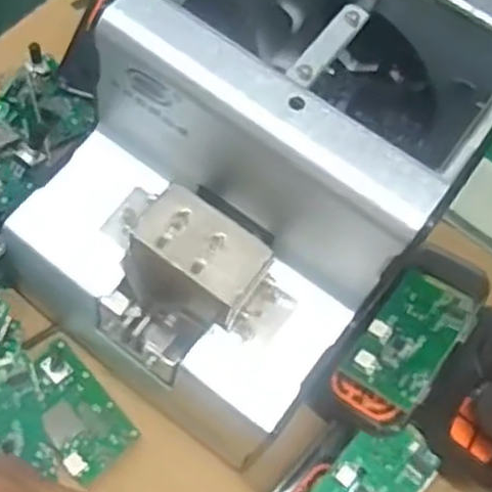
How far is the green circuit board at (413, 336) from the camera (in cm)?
31.9
